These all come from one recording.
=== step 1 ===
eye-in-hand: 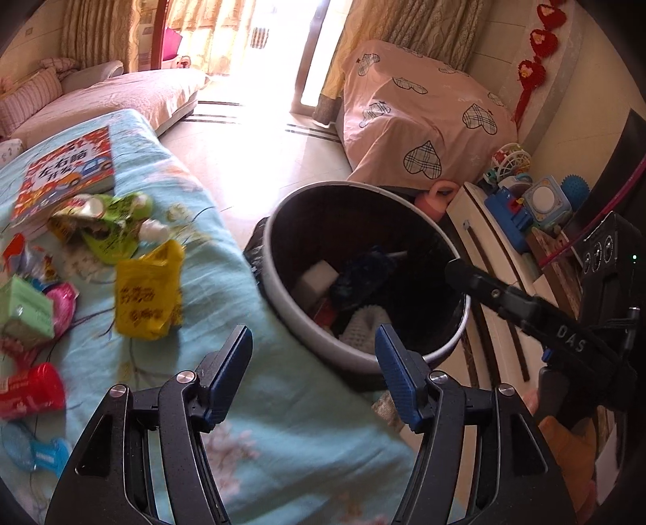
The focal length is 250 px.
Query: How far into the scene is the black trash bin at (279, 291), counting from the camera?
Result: Around 6.4 inches
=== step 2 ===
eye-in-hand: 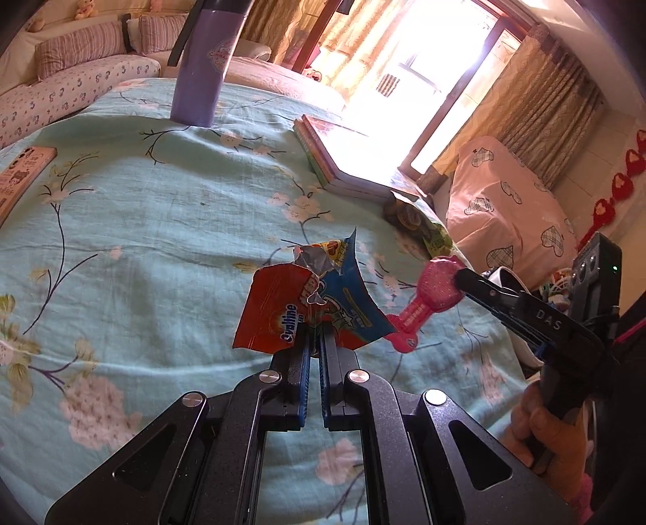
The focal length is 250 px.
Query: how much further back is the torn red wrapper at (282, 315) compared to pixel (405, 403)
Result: Around 1.7 inches
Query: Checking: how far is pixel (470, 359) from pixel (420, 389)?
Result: Around 3.8 inches
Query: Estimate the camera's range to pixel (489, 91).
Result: Around 47.0 inches
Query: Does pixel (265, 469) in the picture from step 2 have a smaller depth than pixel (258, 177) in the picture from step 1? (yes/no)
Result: Yes
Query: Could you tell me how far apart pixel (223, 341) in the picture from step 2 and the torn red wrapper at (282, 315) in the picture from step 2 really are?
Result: Around 2.1 inches
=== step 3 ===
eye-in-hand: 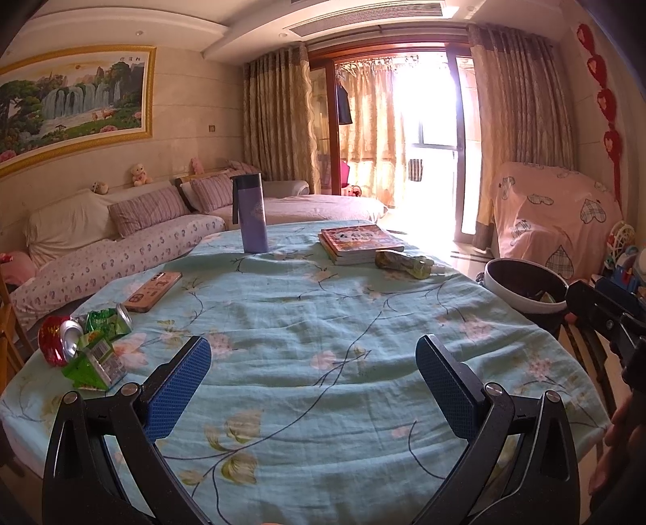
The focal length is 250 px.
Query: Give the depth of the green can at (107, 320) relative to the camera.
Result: Around 11.4 inches
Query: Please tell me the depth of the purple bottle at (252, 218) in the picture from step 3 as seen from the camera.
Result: Around 21.4 inches
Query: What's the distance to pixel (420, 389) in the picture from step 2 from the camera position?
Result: Around 6.7 inches
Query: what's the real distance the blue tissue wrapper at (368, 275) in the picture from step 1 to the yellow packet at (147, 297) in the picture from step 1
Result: Around 9.5 inches
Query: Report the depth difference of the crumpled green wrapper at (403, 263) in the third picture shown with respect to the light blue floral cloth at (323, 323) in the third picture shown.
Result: Around 5.1 inches
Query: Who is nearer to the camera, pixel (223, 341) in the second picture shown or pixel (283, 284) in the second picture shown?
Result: Pixel (283, 284) in the second picture shown
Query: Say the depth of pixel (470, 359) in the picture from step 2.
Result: Around 8.5 inches
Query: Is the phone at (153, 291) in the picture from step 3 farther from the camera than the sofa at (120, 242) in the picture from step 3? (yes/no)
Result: No
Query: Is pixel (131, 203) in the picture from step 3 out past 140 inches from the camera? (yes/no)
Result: No
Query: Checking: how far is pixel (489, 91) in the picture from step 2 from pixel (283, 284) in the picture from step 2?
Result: Around 88.4 inches
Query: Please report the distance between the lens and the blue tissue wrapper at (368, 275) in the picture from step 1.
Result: Around 11.8 inches
